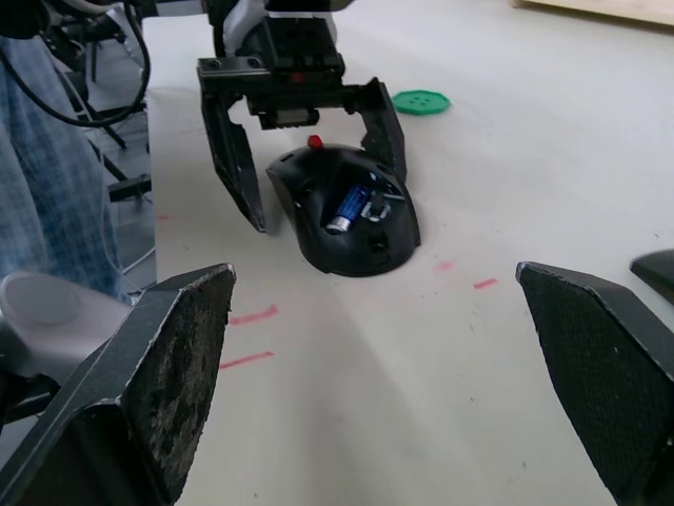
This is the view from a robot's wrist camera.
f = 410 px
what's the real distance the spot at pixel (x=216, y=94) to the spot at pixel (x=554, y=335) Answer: Approx. 184 millimetres.
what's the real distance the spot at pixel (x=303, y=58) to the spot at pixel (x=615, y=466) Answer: Approx. 203 millimetres.
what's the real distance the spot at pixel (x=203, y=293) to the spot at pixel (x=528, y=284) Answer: Approx. 72 millimetres.
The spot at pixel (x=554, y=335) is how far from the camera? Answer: Approx. 85 millimetres.
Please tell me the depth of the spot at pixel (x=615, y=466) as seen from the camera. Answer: Approx. 67 millimetres.
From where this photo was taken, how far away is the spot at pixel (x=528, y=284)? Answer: Approx. 96 millimetres.
